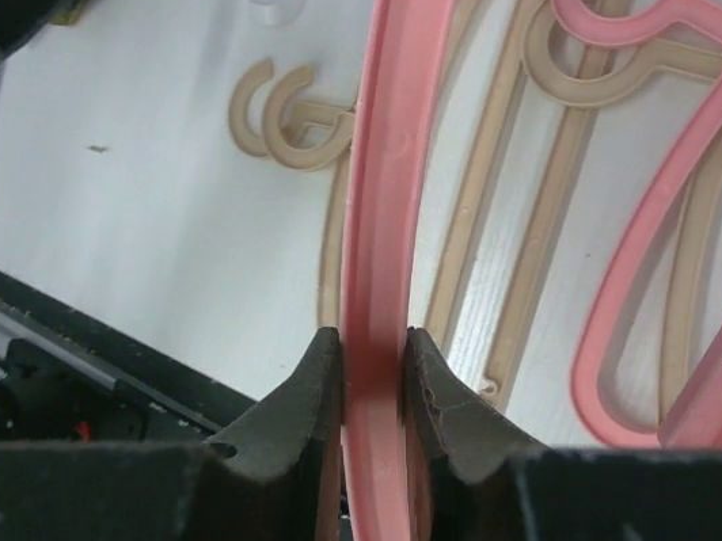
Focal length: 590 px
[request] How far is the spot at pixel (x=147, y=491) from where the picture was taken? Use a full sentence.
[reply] The range from the camera to the spot at pixel (x=147, y=491) is 34 mm.
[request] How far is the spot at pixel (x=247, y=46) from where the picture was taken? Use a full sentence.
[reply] The range from the camera to the spot at pixel (x=247, y=46) is 475 mm.
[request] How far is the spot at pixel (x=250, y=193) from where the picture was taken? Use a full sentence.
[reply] The range from the camera to the spot at pixel (x=250, y=193) is 463 mm.
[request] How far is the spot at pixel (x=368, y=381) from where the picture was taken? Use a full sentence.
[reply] The range from the camera to the spot at pixel (x=368, y=381) is 131 mm.
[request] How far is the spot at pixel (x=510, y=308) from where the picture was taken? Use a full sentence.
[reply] The range from the camera to the spot at pixel (x=510, y=308) is 357 mm.
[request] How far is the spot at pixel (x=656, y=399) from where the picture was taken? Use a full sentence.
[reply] The range from the camera to the spot at pixel (x=656, y=399) is 316 mm.
